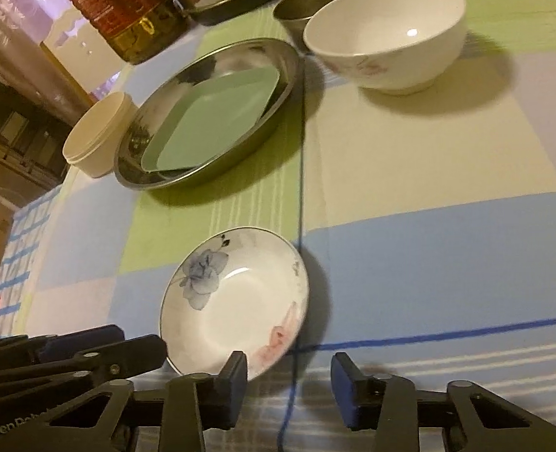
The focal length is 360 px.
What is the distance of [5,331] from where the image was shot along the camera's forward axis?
97.1cm

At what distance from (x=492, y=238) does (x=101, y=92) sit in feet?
6.000

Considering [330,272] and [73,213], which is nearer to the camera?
[330,272]

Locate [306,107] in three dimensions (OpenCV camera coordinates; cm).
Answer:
(2.4, -10.4, 30.5)

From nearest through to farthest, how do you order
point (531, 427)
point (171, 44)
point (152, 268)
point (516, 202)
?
1. point (531, 427)
2. point (516, 202)
3. point (152, 268)
4. point (171, 44)

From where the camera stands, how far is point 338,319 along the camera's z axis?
19.3 centimetres

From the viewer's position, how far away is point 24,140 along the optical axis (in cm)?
184.1

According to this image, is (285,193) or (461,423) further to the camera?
(285,193)

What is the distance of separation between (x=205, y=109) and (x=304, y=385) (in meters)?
0.310

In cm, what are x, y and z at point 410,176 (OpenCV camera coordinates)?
(8.3, -3.3, 22.0)

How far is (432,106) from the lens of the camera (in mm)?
242

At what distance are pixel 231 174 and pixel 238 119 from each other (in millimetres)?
70

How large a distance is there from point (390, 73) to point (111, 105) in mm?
385

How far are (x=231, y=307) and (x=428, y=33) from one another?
0.831 feet

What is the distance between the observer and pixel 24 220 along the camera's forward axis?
4.338 feet

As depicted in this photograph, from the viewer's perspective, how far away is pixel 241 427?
18.3cm

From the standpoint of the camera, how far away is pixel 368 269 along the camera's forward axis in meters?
0.200

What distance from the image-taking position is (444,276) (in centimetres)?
17.6

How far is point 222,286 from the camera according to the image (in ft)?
0.779

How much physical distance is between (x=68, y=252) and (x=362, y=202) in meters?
0.339

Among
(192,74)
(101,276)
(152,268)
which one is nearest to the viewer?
(152,268)

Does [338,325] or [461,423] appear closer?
[461,423]

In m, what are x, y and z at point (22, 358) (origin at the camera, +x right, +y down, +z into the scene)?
(-0.139, 0.066, 0.150)
